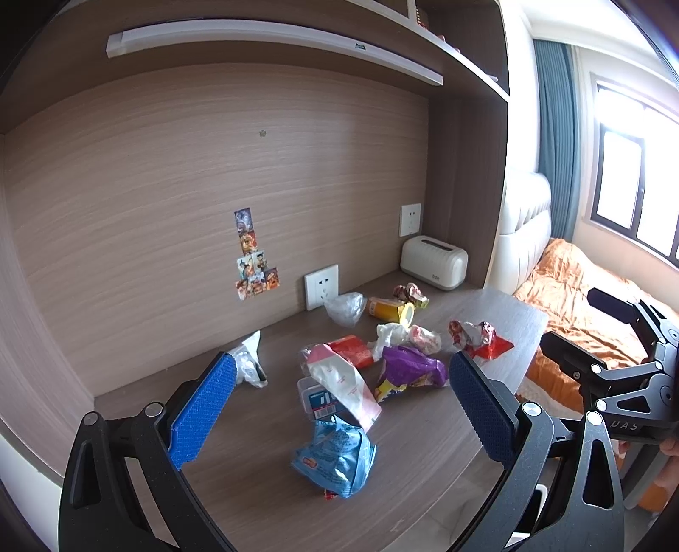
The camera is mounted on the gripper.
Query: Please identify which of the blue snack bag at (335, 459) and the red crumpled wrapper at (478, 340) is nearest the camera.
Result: The blue snack bag is the nearer one.
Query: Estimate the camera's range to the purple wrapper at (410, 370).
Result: Roughly 0.321 m from the viewpoint.
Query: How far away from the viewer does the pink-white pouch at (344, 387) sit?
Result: That's 0.321 m.
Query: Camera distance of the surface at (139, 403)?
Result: It's roughly 0.314 m from the lens.
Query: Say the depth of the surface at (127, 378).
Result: I'd estimate 0.339 m.
